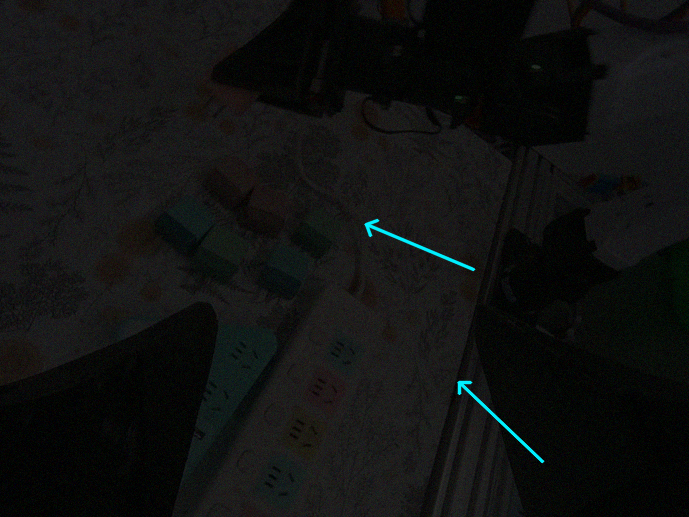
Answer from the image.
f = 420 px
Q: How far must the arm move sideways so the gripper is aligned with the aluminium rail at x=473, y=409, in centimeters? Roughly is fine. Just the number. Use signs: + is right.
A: +15
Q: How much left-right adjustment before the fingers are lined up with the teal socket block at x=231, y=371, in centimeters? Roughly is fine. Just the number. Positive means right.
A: -9
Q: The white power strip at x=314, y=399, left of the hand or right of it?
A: left
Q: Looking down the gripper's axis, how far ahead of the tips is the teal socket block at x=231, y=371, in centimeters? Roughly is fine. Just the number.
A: 7
